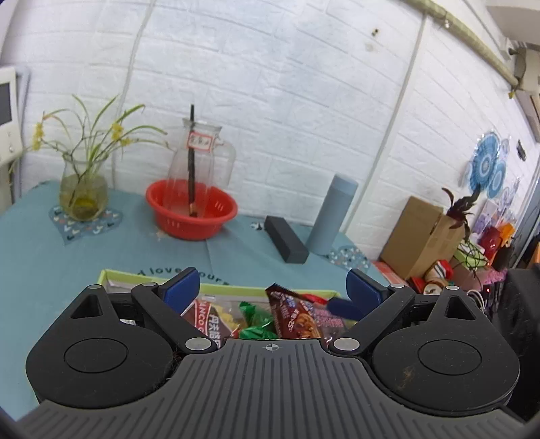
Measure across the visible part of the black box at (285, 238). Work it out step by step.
Real size ≈ 5.8 cm
Opposite edges: (275, 247), (295, 232)
Apparent size = √((295 − 275)² + (247 − 232)²) = 25 px
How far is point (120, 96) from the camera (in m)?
0.427
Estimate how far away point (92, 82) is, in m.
0.388
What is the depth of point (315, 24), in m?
0.465
